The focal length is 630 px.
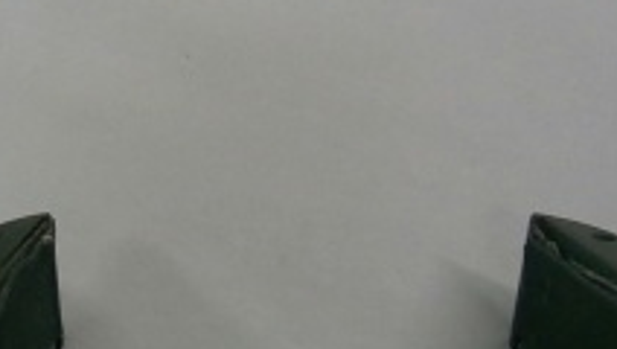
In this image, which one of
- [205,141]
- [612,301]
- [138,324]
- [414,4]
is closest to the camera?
[612,301]

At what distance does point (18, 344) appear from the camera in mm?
71

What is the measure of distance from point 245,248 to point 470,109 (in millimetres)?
55

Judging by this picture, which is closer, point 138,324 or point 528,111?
point 138,324

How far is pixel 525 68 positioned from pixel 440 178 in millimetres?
36

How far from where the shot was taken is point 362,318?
10.7 centimetres

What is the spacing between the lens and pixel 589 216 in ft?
0.401

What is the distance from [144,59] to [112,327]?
0.059 meters

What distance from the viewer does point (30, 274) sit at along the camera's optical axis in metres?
0.075

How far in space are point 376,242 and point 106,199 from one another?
50 millimetres

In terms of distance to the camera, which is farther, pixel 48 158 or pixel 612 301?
pixel 48 158

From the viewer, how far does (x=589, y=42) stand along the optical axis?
0.148 m

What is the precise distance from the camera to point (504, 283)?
11.3 cm

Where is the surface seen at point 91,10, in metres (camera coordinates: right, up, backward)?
(-0.048, 0.037, -0.139)

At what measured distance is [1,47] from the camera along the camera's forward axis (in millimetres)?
131

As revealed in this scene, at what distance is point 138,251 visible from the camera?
0.358 ft

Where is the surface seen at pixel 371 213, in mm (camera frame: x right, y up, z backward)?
(11, -7, -118)

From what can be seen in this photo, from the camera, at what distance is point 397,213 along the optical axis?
0.119 m

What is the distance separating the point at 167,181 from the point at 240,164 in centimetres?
1.4

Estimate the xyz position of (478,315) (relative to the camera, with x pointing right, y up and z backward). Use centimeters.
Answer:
(2.8, -2.4, -11.0)

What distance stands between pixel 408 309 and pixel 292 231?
0.024 metres

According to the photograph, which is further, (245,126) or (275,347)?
(245,126)

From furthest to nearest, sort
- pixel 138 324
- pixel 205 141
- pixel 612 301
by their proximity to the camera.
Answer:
pixel 205 141
pixel 138 324
pixel 612 301
